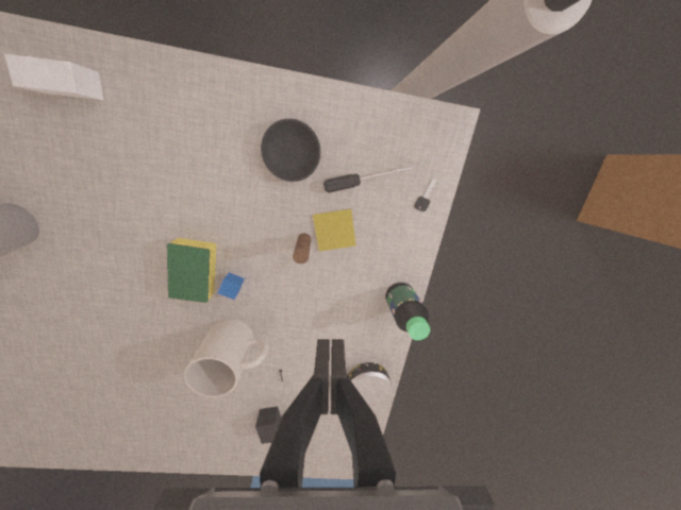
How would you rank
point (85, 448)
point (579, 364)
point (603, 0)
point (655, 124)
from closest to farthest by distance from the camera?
1. point (85, 448)
2. point (603, 0)
3. point (655, 124)
4. point (579, 364)

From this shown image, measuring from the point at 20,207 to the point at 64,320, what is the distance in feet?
0.63

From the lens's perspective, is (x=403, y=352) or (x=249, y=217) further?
(x=403, y=352)

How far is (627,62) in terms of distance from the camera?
1.22 meters

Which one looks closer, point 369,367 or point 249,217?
point 249,217

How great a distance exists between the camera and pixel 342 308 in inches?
19.22

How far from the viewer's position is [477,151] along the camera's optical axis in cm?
131.0

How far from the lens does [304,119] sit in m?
0.38

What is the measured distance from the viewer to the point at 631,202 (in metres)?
1.22

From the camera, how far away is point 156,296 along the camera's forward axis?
45.8cm

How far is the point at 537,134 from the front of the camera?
130.0cm

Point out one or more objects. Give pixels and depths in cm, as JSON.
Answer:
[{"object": "sponge", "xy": [190, 270], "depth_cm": 41.1}, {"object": "key", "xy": [425, 200], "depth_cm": 42.6}, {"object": "cylinder", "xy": [302, 249], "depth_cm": 36.3}, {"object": "screwdriver", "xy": [351, 181], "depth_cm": 39.4}, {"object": "block", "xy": [231, 286], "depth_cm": 43.0}, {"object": "bowl", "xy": [291, 150], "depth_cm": 38.8}]

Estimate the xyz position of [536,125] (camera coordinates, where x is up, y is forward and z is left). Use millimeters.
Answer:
(607, 1286, -921)

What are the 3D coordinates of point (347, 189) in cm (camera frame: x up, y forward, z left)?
(9.9, 41.6, -1.0)

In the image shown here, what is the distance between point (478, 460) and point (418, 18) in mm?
2832

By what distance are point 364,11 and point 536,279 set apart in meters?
1.60

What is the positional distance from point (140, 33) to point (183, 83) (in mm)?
1127

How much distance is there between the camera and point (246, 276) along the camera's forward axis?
0.46 meters
